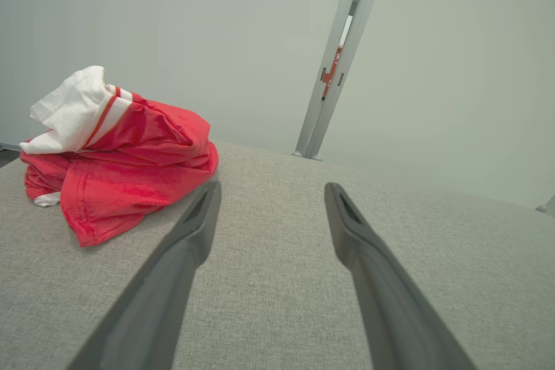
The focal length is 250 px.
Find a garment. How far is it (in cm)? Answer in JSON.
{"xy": [122, 157], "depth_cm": 24.6}
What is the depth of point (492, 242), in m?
0.361
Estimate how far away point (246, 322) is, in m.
0.198
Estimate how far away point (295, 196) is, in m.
0.350
